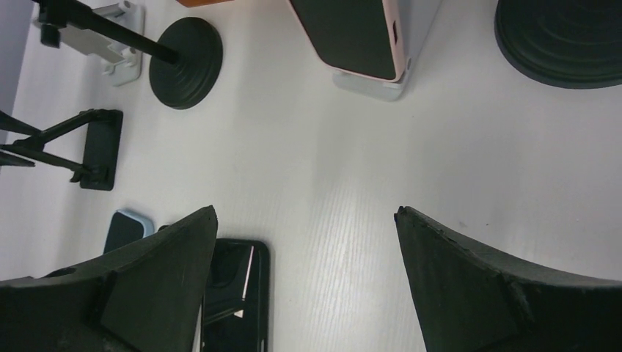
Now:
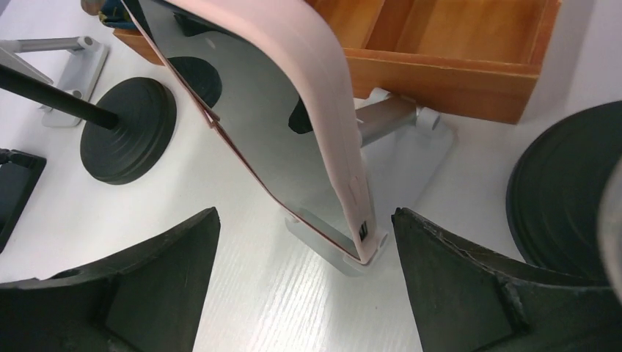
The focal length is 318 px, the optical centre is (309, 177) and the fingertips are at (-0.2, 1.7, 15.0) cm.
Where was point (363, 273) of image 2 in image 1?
[399, 93]
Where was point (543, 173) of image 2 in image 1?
out of view
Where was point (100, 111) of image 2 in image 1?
[161, 48]
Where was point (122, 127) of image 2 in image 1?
[181, 62]
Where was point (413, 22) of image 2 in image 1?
out of view
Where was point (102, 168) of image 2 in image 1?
[174, 95]
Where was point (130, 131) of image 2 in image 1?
[188, 64]
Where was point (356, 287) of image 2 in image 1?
[394, 107]
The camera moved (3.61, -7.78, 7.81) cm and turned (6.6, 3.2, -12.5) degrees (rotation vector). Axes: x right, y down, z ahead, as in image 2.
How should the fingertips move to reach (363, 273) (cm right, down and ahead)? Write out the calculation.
Same point in image 1: (399, 93)
Lens distortion: small
With the camera's turn undone = (399, 93) rotated by (-6.6, -3.2, 12.5) degrees = (390, 151)
Parallax in y = 151 - 273 = -122 px
Pixels from centre = 151 - 177 = -26 px
Depth = (focal length * move down - pixels from centre * move ahead) / parallax = (318 * (-7.78) - (-26) * 7.81) / (-122) = (-2474.04 - (-203.06)) / (-122) = -2270.98 / (-122) = 18.6 cm
Right of the camera = (x - centre x) * depth / focal length = (363 - 309) * 18.6 / 318 = 3.2 cm
Down from the camera = (y - centre y) * depth / focal length = (273 - 177) * 18.6 / 318 = 5.6 cm
From the fingertips = (right, down, depth) - fingertips = (3.2, 5.6, 18.6) - (-0.2, 1.7, 15.0) = (3.4, 3.9, 3.6) cm
Would the fingertips close on that exact spot? no
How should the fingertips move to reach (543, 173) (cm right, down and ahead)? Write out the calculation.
Same point in image 1: out of view, so can't triangulate
Depth ~ 16.2 cm
Right of the camera ~ 12.1 cm
Down from the camera ~ -0.2 cm
From the fingertips = (right, down, depth) - fingertips = (12.1, -0.2, 16.2) - (-0.2, 1.7, 15.0) = (12.3, -1.9, 1.2) cm
Would the fingertips close on that exact spot? no
